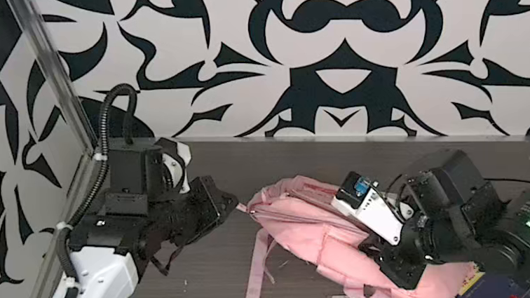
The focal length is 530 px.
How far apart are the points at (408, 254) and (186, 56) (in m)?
0.723
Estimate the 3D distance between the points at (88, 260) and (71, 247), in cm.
3.0
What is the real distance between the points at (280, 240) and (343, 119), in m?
0.577
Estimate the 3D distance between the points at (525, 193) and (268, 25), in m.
0.721
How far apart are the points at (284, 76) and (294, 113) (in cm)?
10.3
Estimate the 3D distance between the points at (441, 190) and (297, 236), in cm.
25.6
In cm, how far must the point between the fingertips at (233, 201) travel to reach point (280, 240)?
12.8
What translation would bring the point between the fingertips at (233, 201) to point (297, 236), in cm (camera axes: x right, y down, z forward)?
10.4, 4.7, -9.8
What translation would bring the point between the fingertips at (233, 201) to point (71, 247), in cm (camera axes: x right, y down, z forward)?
-12.5, 4.5, -27.0
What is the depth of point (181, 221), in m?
0.696
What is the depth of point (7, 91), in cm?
97.4
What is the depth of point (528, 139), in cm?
128.6
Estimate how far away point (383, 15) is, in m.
1.052
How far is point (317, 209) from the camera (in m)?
0.724
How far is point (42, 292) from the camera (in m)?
1.047
